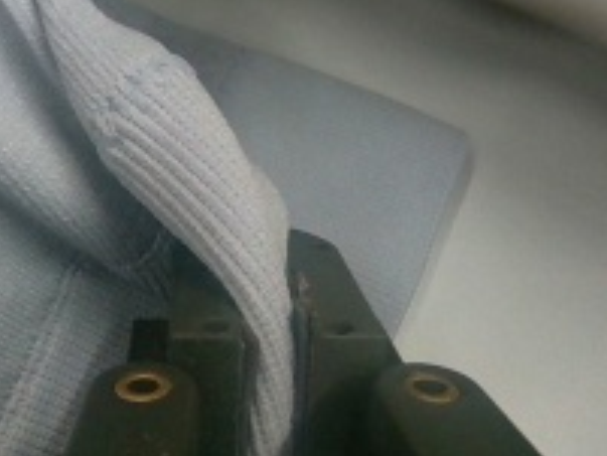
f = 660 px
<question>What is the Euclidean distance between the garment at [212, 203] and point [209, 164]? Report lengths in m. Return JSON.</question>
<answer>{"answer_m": 0.006}</answer>
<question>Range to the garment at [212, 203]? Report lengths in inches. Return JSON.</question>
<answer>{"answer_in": 3.5}</answer>
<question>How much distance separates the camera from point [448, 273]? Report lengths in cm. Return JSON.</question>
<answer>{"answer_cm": 15.8}</answer>
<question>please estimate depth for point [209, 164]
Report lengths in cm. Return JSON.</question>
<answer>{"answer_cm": 9.1}</answer>
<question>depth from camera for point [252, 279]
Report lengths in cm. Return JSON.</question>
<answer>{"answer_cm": 8.8}</answer>
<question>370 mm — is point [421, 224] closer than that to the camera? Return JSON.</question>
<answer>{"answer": true}</answer>
